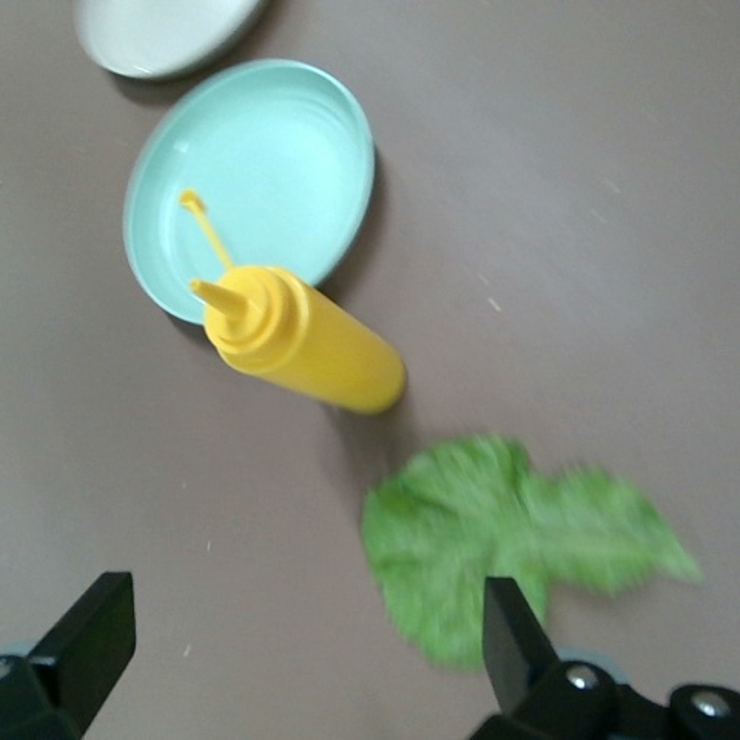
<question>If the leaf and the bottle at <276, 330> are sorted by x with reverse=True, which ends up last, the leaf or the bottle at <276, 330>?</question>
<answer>the bottle</answer>
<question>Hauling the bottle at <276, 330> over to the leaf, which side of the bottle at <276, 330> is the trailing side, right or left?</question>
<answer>left</answer>
